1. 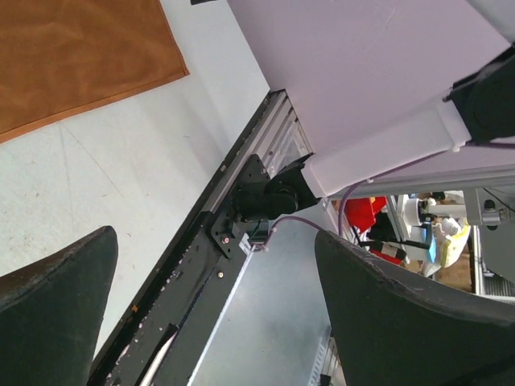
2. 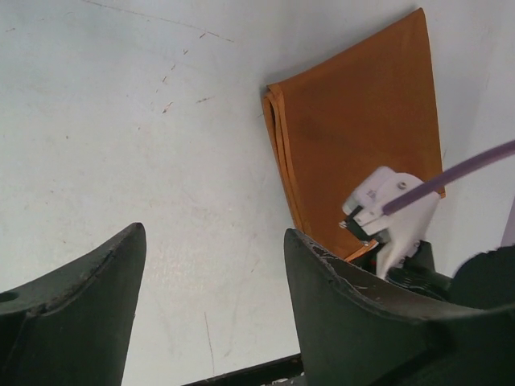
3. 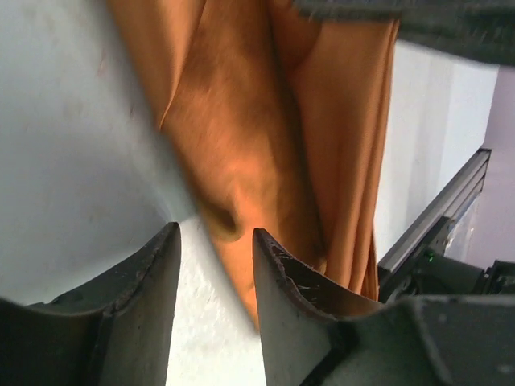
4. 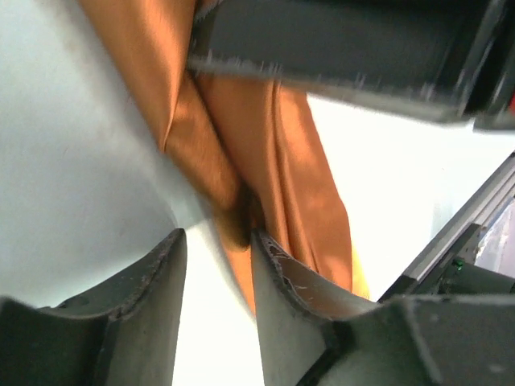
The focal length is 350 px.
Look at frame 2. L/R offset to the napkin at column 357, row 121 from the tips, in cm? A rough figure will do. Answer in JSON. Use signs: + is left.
{"left_cm": -15}
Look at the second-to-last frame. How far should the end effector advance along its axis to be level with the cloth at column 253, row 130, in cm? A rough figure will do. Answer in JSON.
{"value_cm": 3}
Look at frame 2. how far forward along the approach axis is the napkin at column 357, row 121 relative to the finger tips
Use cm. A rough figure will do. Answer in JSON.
{"value_cm": 21}
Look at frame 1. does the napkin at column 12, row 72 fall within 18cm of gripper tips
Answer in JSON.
{"value": false}
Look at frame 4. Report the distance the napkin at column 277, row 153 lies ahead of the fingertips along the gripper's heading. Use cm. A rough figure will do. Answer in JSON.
{"value_cm": 3}
